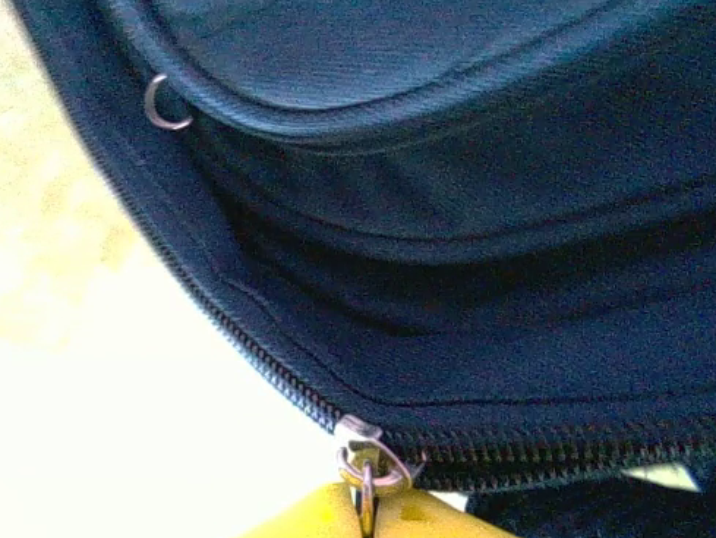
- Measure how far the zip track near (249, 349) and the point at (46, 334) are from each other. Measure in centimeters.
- Approx. 14.3 cm.
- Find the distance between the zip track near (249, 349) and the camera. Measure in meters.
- Approx. 0.121 m.
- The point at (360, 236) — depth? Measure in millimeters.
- Approx. 145 mm.
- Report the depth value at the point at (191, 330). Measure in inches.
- Approx. 7.8 in.
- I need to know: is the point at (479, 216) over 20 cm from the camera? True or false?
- False.
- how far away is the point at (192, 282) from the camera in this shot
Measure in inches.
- Approx. 5.2 in.
